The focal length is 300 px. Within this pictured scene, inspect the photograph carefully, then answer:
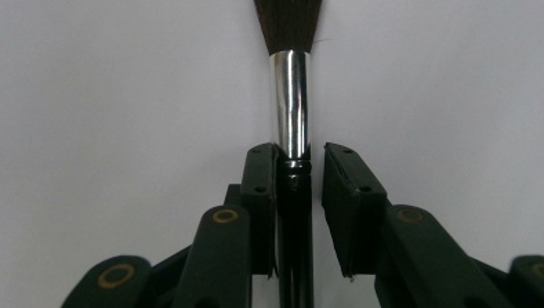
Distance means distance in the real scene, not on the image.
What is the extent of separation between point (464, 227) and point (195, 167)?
0.100m

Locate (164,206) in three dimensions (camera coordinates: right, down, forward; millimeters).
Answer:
(-39, 19, 109)

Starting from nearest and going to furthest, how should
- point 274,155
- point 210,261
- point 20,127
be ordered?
point 210,261 < point 274,155 < point 20,127

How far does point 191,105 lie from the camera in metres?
0.110

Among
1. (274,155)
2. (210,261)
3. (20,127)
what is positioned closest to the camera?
(210,261)

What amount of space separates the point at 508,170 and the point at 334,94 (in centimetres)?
6.8

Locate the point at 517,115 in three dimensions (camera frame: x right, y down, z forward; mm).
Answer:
(89, -14, 109)

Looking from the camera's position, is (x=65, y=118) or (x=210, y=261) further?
(x=65, y=118)

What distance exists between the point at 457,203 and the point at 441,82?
4.4 centimetres

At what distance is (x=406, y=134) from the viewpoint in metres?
0.109

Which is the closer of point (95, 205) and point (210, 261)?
point (210, 261)

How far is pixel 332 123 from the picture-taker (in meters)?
0.109

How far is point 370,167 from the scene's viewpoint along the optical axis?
109 mm

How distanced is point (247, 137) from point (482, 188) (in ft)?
0.284

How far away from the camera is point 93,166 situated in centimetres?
11.0

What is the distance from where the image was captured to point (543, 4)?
109 mm

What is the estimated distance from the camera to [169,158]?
0.110 metres

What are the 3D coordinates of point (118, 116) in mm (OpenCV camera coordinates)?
(-57, -14, 110)

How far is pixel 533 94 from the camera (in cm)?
10.9

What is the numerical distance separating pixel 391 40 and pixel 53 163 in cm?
13.4

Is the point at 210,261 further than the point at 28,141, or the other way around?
the point at 28,141

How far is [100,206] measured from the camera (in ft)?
0.360
